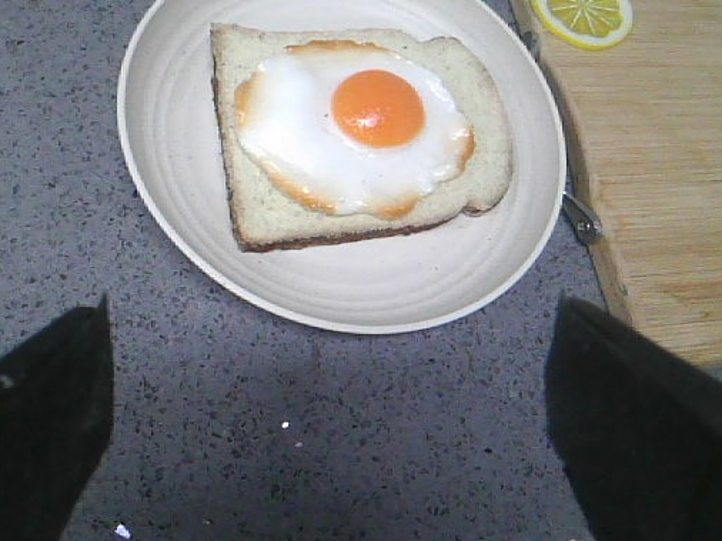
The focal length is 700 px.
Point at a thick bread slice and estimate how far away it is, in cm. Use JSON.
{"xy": [267, 220], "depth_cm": 28.4}
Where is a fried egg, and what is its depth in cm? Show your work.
Position in the image: (357, 130)
Endpoints: (292, 48), (412, 208)
Apparent size = sqrt((412 - 292)^2 + (208 - 48)^2) = 200 px
Physical size: about 9.0 cm
Distance = focal length * physical size / apparent size = 700 * 9.0 / 200 = 31.5 cm
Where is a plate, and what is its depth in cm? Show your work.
Position in the image: (423, 280)
Endpoints: (122, 62), (558, 207)
Apparent size = sqrt((558 - 122)^2 + (207 - 62)^2) = 459 px
Physical size: about 19.7 cm
Distance = focal length * physical size / apparent size = 700 * 19.7 / 459 = 30.0 cm
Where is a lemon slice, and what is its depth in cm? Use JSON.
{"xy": [578, 2], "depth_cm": 38.4}
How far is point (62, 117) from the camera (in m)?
0.303
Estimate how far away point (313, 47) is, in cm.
31.9
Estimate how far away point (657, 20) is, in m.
0.396
